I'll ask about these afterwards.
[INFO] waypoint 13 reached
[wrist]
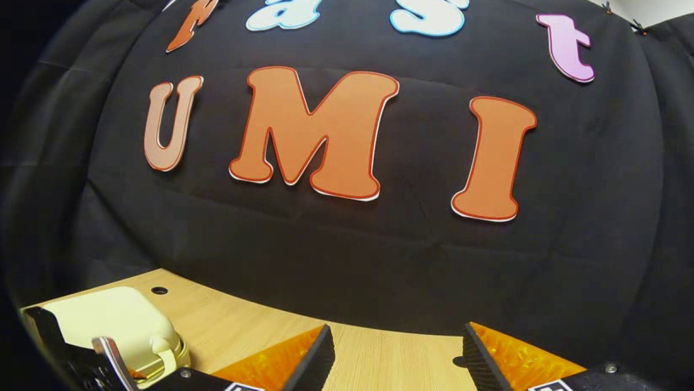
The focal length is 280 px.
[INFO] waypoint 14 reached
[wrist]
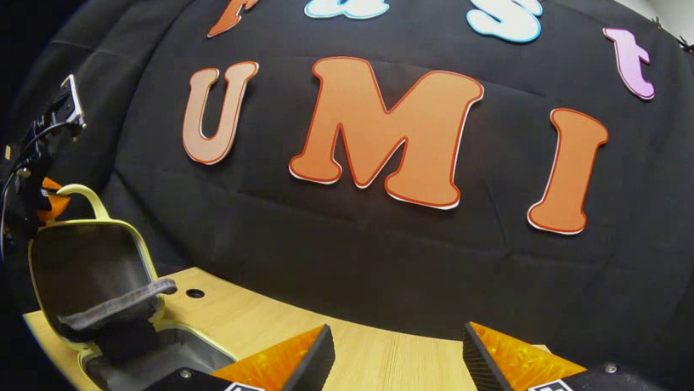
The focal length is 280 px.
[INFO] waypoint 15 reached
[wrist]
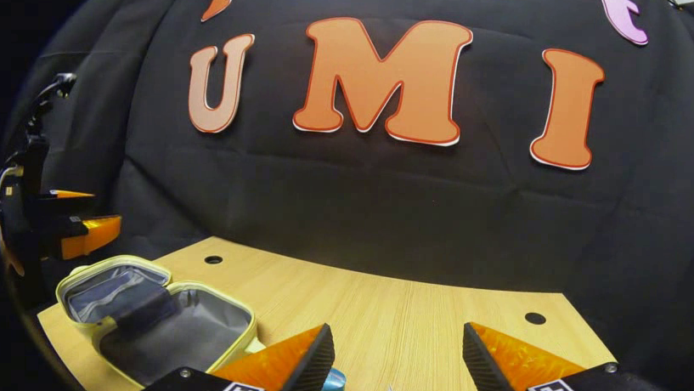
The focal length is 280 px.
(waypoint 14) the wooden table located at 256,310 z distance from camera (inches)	24
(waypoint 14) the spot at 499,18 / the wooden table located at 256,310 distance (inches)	39
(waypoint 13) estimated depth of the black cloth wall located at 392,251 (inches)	22
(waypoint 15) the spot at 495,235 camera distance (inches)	20
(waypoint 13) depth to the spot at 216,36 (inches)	24
